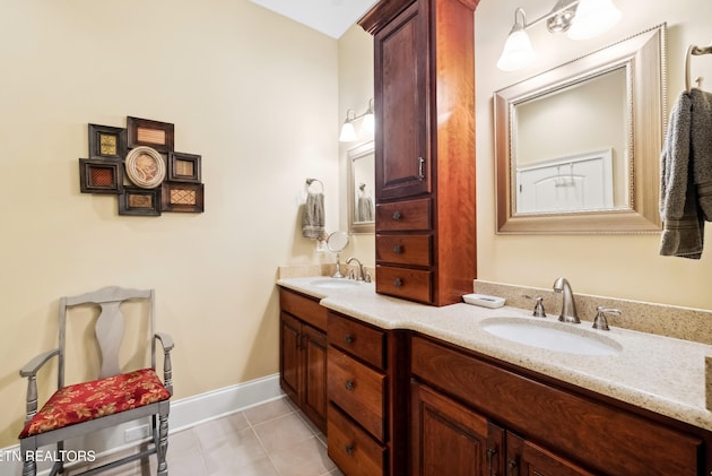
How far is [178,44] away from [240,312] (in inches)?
73.9

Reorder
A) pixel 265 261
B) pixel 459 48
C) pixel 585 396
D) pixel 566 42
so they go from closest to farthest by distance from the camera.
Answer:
pixel 585 396, pixel 566 42, pixel 459 48, pixel 265 261

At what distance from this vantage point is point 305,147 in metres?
2.48

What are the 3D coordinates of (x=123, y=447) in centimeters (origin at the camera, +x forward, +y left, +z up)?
(174, 137, -123)

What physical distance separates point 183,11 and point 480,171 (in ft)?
7.21

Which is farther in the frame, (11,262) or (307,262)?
(307,262)

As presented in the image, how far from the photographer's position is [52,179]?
158 cm

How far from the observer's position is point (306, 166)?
249 centimetres

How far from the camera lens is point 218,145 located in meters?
2.09

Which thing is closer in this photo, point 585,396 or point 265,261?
point 585,396

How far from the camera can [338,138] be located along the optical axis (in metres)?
2.66

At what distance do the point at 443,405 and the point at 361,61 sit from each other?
2.45 metres

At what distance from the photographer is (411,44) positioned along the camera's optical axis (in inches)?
58.0

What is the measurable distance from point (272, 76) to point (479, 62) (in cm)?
156

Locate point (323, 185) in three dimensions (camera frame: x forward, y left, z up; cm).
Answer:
(258, 28, 46)

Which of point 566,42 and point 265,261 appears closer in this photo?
point 566,42

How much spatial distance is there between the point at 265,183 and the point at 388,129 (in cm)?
112

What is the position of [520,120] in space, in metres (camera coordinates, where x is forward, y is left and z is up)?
(1.38, -0.77, 0.55)

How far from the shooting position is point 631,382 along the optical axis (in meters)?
0.67

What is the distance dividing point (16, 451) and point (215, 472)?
998 mm

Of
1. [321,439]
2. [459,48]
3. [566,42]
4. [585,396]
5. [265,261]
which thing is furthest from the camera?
[265,261]

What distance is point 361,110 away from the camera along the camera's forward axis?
2387 mm

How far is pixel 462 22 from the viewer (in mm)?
1483
